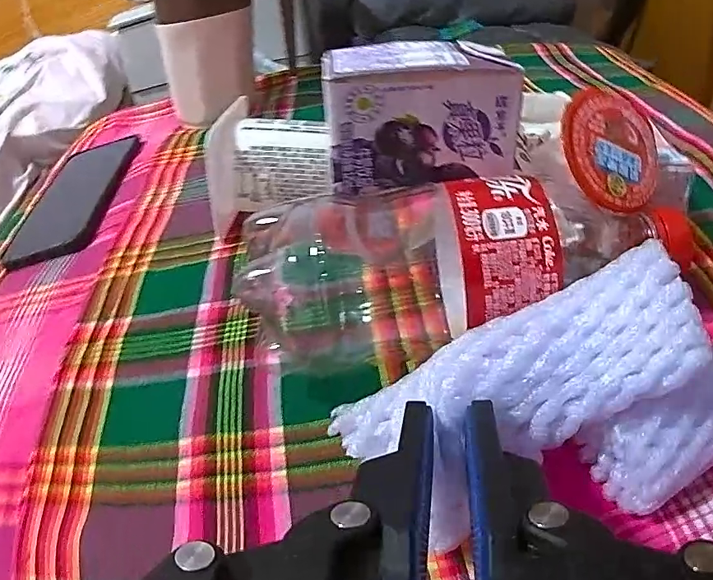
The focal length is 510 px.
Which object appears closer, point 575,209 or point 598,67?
point 575,209

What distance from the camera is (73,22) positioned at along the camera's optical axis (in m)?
1.108

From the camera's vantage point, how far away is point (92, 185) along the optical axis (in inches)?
13.51

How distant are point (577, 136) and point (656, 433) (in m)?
0.101

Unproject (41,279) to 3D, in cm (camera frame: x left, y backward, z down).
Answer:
(19.5, -26.7, -0.6)

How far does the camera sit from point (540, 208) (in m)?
0.144

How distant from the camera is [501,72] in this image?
6.31 inches

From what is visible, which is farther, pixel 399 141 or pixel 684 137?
pixel 684 137

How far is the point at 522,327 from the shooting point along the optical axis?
4.62 inches

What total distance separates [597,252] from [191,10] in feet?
1.147

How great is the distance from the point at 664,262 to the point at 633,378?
3.5 cm

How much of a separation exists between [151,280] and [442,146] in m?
0.161

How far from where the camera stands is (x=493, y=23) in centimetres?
78.4

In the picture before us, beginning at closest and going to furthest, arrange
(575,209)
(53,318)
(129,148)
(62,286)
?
(575,209) → (53,318) → (62,286) → (129,148)

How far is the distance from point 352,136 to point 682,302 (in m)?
0.120

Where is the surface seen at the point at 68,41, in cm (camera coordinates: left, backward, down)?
(65.0, -87.1, -51.7)

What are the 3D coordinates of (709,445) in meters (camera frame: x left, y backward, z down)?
(-0.095, -0.109, 0.044)

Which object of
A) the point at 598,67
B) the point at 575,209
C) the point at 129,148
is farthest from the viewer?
the point at 598,67

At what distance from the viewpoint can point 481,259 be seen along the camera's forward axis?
0.138 m

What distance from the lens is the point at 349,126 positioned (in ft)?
0.559

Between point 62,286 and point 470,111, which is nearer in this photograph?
point 470,111

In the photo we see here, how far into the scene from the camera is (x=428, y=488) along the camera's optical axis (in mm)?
91
